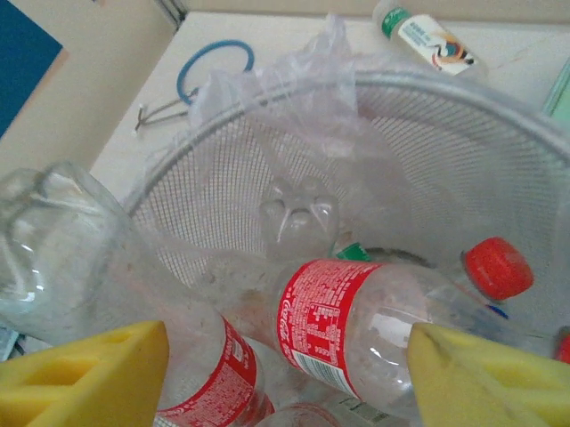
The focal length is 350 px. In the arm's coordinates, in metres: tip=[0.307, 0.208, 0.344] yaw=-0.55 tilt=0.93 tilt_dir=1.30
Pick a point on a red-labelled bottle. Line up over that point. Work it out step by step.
Red-labelled bottle: at (352, 334)
Where the gripper would land: (335, 347)
Offset right in the image ≈ 0.008 m
Offset up in the image ≈ 0.005 m
Image right, in the arm's axes = (cos(yaw), sin(yaw)) = (cos(-0.55), sin(-0.55)) = (0.853, -0.523)
Image up, in the arm's axes = (-sin(yaw), cos(yaw)) = (0.523, 0.853)
Move = offset right × image right + offset up × image up = 0.008 × (0.853, -0.523) + 0.005 × (0.523, 0.853) = (0.009, 0.000) m
New position = tip + move = (0.307, 0.208) + (0.009, 0.000) = (0.316, 0.208) m
Length of the move = √(0.009² + 0.000²) = 0.009 m
Lined up before moving (within 0.02 m)? 0.009 < 0.02, so yes
